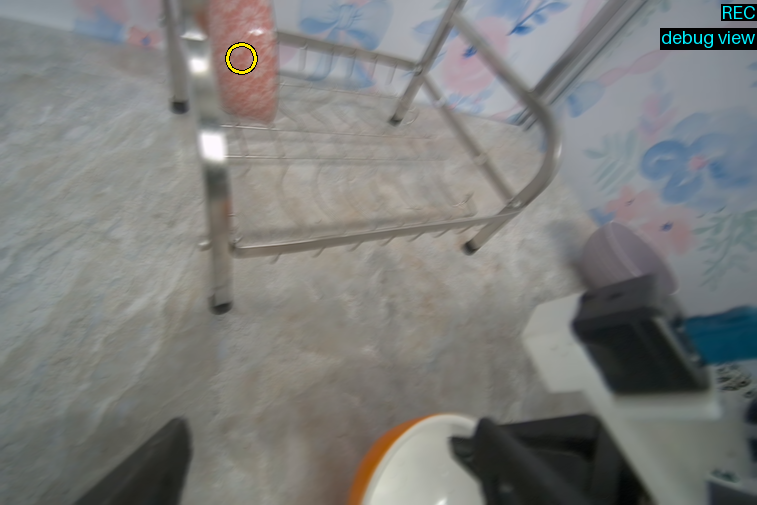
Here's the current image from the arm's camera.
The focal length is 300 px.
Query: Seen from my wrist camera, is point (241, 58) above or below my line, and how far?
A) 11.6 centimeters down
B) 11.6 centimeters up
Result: B
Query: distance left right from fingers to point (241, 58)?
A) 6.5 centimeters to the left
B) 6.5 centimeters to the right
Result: A
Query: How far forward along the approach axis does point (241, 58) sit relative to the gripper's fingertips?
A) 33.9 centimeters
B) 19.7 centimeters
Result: B
